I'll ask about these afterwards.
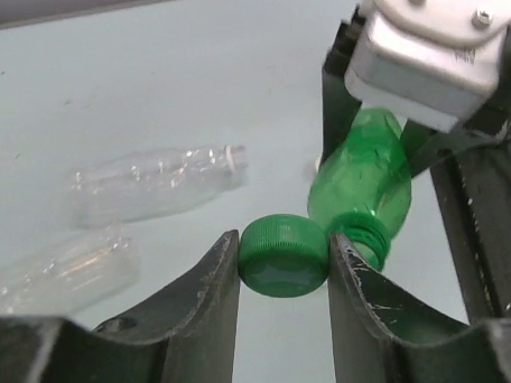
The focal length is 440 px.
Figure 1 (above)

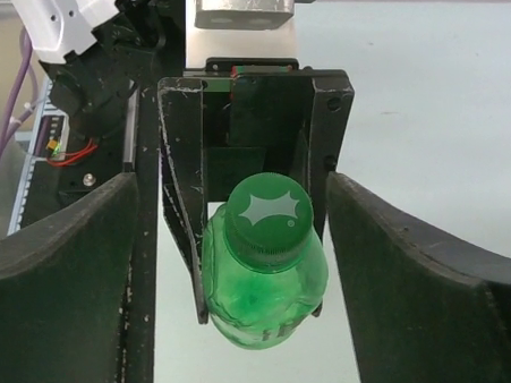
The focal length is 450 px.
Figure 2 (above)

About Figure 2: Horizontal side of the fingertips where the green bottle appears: right
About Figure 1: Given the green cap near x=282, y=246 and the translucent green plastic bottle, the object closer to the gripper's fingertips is the green cap.
